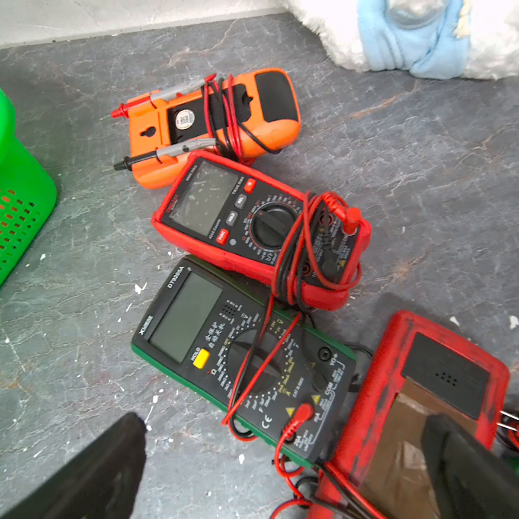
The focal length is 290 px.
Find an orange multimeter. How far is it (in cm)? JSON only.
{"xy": [174, 117], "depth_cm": 28.5}
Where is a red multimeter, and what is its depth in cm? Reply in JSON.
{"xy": [229, 213], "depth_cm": 23.5}
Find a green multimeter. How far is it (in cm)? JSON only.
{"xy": [200, 325], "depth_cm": 22.9}
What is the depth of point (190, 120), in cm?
27.8
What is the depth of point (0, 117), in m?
0.221
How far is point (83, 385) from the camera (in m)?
0.252
